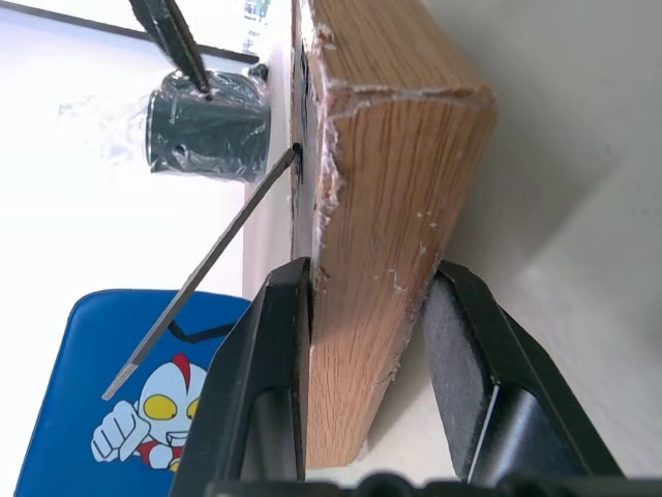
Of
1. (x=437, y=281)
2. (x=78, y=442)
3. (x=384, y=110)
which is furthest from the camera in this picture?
(x=78, y=442)

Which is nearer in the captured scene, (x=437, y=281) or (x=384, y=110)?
(x=384, y=110)

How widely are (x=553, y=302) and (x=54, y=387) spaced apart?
0.291m

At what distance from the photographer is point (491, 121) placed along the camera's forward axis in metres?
0.065

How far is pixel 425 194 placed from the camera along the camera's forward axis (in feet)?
0.231

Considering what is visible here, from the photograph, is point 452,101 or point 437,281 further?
point 437,281

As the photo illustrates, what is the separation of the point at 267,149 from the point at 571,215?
1.184ft

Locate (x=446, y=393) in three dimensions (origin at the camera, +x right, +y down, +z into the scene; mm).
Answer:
(23, 29, 81)

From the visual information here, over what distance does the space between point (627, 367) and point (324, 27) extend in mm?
86

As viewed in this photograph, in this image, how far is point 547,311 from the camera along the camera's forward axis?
0.088m

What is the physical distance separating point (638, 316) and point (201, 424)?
0.079m

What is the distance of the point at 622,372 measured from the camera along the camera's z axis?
0.252ft

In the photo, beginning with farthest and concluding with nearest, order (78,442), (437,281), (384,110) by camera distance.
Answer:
1. (78,442)
2. (437,281)
3. (384,110)

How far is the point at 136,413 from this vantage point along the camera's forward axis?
27.0cm

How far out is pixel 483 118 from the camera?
64 mm

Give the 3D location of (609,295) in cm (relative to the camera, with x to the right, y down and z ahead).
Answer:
(5.5, 0.9, 7.9)

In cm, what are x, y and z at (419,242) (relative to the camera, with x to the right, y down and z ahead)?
(1.7, -0.1, 7.8)

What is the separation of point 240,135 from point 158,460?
0.287 meters

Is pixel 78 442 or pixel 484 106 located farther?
pixel 78 442

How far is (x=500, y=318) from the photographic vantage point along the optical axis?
75 mm

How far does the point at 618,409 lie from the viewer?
77 millimetres

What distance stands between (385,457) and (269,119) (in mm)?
341

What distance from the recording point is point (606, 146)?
81mm
